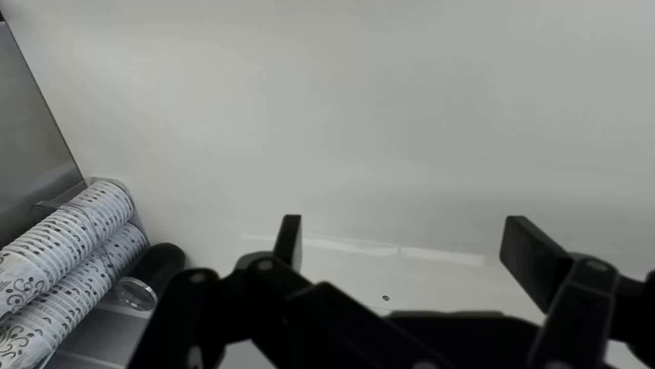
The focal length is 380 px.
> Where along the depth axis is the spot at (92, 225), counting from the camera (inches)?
17.8 in
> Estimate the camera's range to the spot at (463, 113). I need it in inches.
12.0 in
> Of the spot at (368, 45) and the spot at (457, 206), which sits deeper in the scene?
the spot at (457, 206)
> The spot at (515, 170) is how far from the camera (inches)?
12.6 in
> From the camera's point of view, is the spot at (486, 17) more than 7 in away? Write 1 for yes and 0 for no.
1
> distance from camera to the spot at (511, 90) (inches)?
11.3 in
